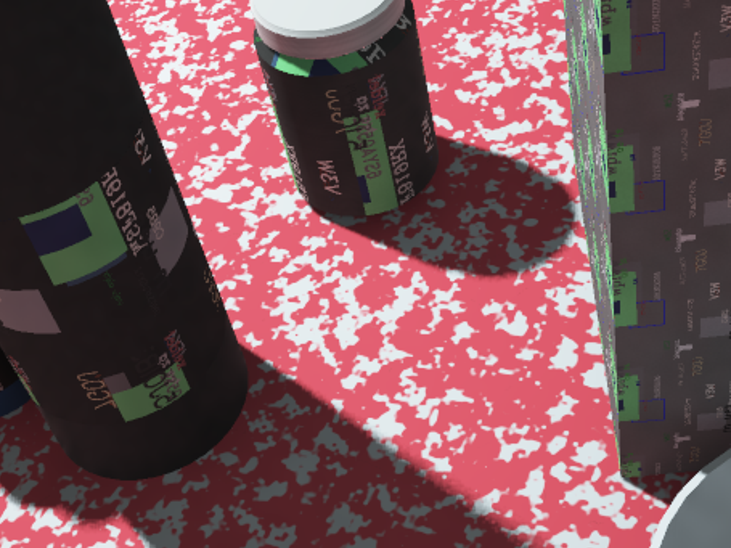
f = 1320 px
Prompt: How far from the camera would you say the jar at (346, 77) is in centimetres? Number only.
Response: 55.7

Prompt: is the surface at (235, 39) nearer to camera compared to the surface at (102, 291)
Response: nope

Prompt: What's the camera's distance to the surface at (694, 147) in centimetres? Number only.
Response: 38.0

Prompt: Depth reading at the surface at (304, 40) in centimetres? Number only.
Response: 54.8

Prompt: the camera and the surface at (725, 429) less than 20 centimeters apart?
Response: nope

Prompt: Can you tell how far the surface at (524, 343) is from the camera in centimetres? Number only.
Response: 55.9

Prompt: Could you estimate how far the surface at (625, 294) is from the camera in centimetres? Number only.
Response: 42.8

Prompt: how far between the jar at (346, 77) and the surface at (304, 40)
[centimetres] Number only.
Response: 2.4

